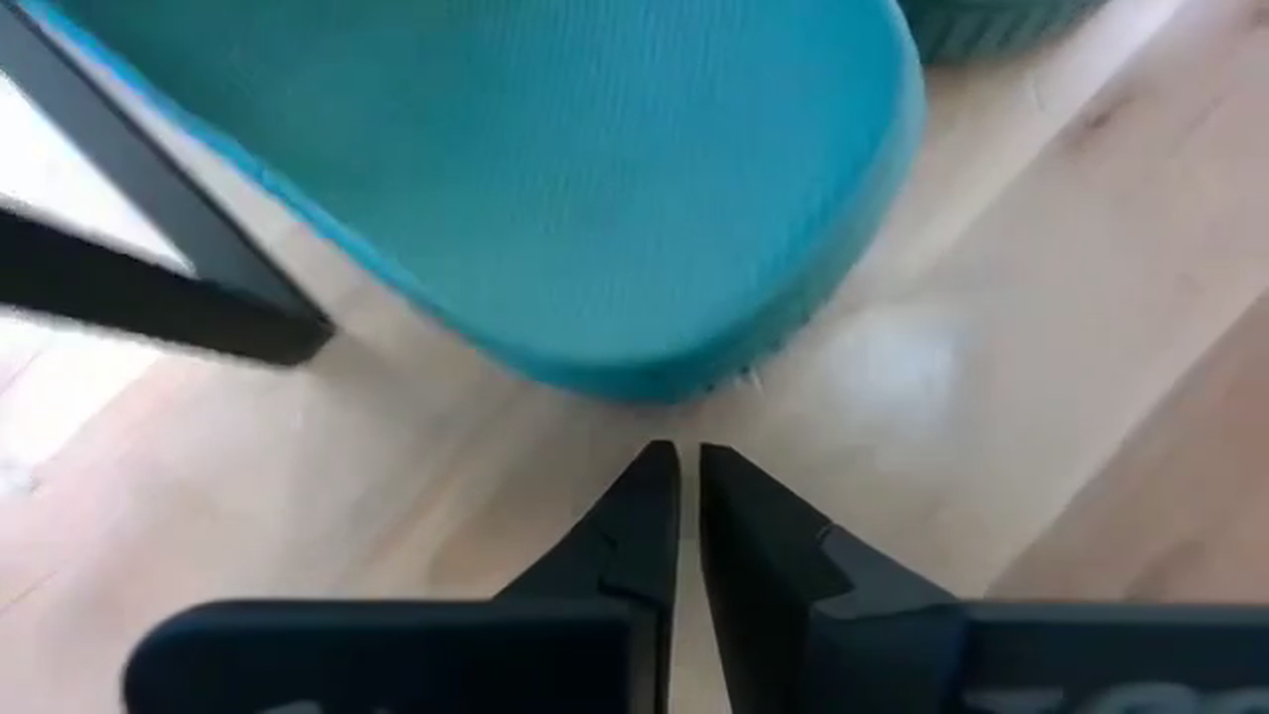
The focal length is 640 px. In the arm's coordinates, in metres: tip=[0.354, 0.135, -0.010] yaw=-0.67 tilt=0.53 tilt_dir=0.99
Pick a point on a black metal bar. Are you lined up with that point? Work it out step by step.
Black metal bar: pixel (68, 278)
Where the gripper would land: (698, 474)
Gap right in the picture: about -0.071 m
Gap up in the picture: about 0.022 m
Picture right, in the arm's axes = (cos(yaw), sin(yaw)) = (cos(-0.67), sin(-0.67)) = (0.784, -0.621)
Picture up, in the arm's axes = (-sin(yaw), cos(yaw)) = (0.621, 0.784)
Move = gap right * picture right + gap up * picture up = -0.071 * (0.784, -0.621) + 0.022 * (0.621, 0.784) = (-0.042, 0.061) m
New position = tip + move = (0.354, 0.135) + (-0.042, 0.061) = (0.312, 0.196) m
Distance to move = sqrt((-0.042)^2 + 0.061^2) = 0.074 m
Lined up (within 0.02 m)? 0.074 >= 0.02, so no
